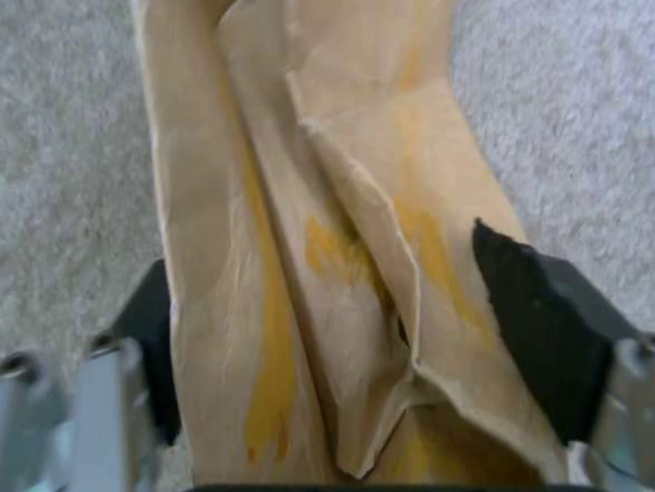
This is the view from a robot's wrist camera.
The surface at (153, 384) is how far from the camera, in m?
0.084 m.

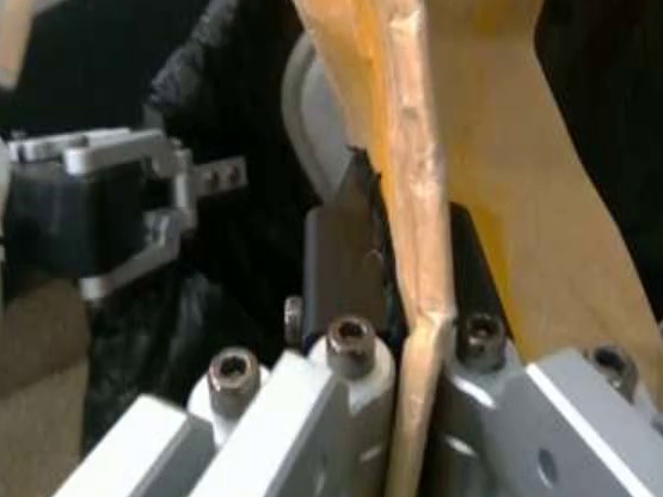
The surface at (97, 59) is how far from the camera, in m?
0.478 m.

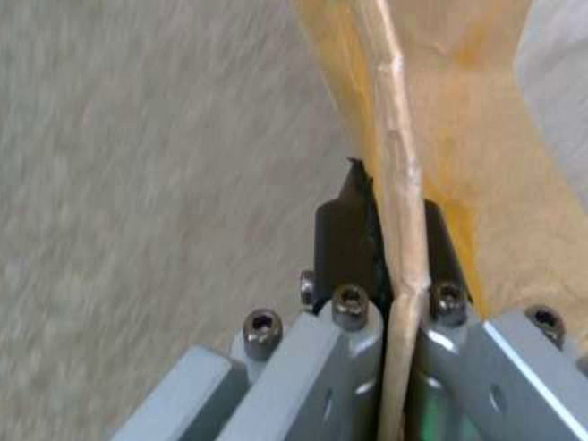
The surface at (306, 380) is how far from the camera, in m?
0.073 m.

